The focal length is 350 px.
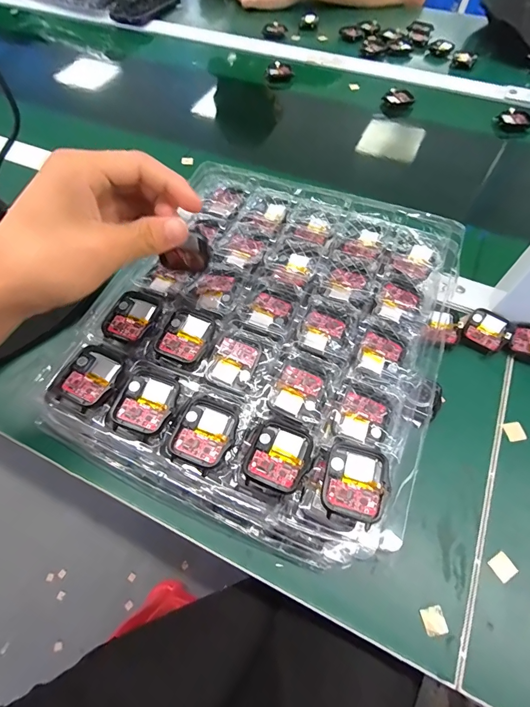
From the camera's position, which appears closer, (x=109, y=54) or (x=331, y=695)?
(x=331, y=695)

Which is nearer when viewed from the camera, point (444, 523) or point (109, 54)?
point (444, 523)

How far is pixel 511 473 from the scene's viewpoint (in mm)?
289

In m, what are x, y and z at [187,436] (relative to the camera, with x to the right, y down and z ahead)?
(-0.051, 0.055, 0.235)

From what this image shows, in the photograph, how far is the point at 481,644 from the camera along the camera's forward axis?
9.37 inches

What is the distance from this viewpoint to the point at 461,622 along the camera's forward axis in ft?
0.796

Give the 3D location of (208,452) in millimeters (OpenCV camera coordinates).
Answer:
(-36, 64, 229)

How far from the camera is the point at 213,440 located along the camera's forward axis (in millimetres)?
233

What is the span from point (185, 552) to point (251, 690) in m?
0.614

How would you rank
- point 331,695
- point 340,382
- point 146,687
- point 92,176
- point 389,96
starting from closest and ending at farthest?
point 92,176
point 340,382
point 331,695
point 146,687
point 389,96

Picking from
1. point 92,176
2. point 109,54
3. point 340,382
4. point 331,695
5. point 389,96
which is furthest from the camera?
point 109,54

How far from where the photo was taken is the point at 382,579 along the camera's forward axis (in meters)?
0.256

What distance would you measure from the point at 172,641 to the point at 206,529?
0.726 feet

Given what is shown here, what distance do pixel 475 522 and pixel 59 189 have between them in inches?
14.22

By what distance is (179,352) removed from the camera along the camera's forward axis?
0.869 ft

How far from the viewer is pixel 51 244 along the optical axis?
19.7 cm

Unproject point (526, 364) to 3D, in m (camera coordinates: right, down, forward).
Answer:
(0.247, 0.011, 0.334)

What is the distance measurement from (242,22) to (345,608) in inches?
42.73

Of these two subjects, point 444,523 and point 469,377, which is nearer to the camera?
point 444,523

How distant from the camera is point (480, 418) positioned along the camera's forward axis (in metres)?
0.310

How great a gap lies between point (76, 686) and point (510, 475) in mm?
466

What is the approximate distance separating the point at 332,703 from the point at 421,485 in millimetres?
194

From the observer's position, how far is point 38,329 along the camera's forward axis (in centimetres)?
35.1
